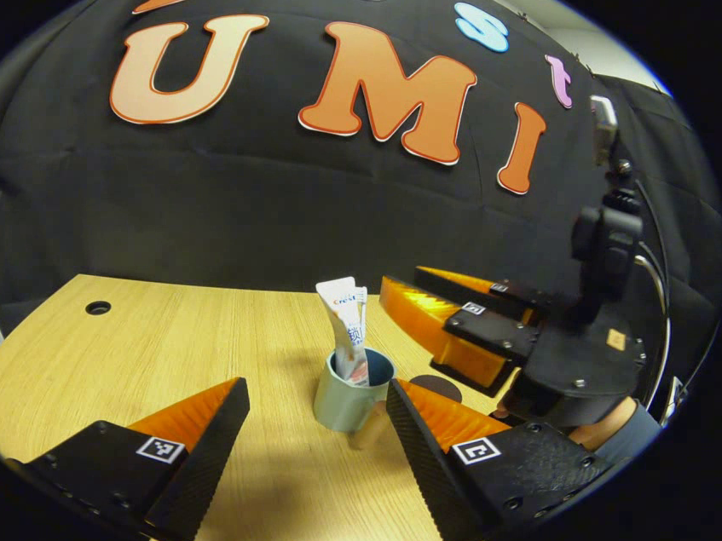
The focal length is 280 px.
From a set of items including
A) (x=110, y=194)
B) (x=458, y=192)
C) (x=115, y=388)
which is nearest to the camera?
(x=115, y=388)

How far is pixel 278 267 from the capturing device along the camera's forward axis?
1.707ft

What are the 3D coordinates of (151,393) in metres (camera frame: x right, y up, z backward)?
(-0.250, -0.178, -0.231)

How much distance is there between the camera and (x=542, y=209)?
643mm

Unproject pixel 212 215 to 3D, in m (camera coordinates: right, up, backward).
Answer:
(-0.259, 0.112, -0.421)

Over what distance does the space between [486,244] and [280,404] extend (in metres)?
0.65

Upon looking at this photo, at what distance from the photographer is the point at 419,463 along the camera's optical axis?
0.08 metres

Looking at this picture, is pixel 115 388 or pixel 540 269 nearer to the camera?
pixel 115 388

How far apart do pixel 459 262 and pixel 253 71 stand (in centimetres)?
66.4

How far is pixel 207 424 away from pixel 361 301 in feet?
0.71

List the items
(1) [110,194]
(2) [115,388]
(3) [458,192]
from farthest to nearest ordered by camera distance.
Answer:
(3) [458,192] → (1) [110,194] → (2) [115,388]

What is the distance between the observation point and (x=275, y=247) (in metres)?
0.50

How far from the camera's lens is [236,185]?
0.41 m

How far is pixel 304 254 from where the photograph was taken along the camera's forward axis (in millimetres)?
525

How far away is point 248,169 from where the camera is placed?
1.338ft

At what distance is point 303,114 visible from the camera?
394mm

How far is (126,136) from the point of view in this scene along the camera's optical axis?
0.28 meters

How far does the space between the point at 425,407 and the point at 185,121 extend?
1.725 feet

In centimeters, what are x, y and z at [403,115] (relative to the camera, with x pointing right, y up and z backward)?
(9.7, 34.3, -45.5)

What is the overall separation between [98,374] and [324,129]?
0.57m

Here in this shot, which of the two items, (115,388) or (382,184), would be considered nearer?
(115,388)

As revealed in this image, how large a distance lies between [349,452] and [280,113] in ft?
1.87
